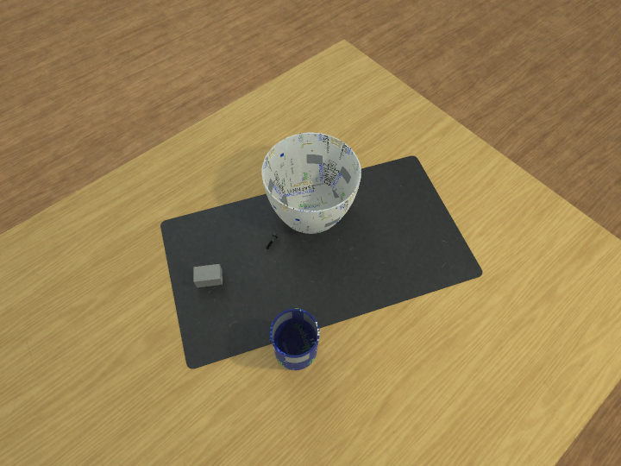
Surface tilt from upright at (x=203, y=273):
90 degrees
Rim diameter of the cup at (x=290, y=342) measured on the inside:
6.1 centimeters
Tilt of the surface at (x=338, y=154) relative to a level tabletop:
83 degrees
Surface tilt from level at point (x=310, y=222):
82 degrees
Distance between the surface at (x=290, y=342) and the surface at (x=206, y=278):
16.4 centimeters
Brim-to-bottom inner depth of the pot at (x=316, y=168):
10.2 centimeters
